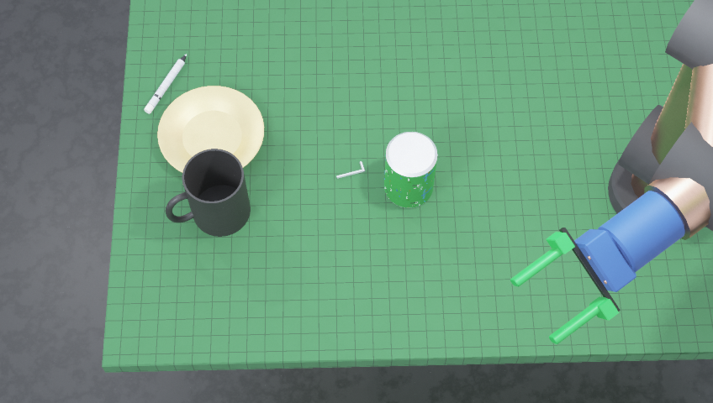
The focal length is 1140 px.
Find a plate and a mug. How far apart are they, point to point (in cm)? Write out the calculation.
Plate: at (210, 125), depth ≈ 176.6 cm
Mug: at (213, 185), depth ≈ 171.6 cm
Offset in the image plane ≈ 9.4 cm
Depth offset = 176.6 - 171.6 = 5.0 cm
Total distance = √(offset in the image plane² + depth offset²) = √(9.4² + 5.0²) = 10.6 cm
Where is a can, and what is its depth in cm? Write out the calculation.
Location: (409, 169)
Opposite edges: (385, 168), (435, 171)
Size in pixels = √((435 - 385)² + (171 - 168)²) = 50 px
Real size ≈ 7.1 cm
Depth = focal length · real size / size in pixels = 1140 · 7.1 / 50 = 161.9 cm
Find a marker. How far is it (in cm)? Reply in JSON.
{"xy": [165, 85], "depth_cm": 178.9}
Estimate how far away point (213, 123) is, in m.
1.77
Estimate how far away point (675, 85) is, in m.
1.43
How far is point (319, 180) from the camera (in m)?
1.73
